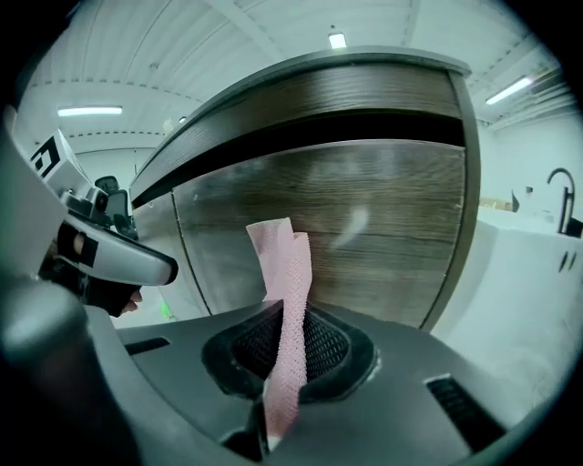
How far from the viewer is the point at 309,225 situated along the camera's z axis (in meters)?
0.12

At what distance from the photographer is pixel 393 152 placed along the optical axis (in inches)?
3.17

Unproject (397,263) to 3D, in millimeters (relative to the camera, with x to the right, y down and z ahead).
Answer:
(92, 27, 102)

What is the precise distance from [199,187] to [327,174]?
6.32 inches

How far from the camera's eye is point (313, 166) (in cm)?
10.5

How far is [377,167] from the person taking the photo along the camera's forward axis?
0.09 metres

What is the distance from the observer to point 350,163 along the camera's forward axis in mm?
95

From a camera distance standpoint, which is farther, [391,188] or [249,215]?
[249,215]

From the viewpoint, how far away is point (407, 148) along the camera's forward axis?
0.07 metres

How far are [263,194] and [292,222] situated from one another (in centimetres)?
3.9

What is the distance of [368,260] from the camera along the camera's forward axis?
11.2cm

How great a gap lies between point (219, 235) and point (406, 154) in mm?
211

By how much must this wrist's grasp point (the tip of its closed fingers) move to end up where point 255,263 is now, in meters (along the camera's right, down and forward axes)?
(-0.036, -0.017, 0.052)

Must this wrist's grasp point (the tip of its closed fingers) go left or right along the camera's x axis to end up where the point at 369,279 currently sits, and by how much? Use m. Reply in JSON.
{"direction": "right", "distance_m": 0.079}

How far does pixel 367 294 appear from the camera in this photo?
121mm

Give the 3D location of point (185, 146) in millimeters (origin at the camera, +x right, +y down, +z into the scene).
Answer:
(-147, -120, 144)

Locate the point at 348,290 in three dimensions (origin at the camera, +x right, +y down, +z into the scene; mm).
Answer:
(56, 58, 127)

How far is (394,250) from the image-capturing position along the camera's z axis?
3.96 inches

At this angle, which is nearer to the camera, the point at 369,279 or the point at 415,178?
the point at 415,178

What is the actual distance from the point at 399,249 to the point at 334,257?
0.06 metres

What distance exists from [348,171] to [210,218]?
0.17 m

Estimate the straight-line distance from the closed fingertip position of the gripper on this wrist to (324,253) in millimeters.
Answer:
54

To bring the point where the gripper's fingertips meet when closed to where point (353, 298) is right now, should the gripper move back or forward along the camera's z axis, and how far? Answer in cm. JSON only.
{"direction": "forward", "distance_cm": 2.0}

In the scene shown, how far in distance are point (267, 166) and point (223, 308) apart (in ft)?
0.84
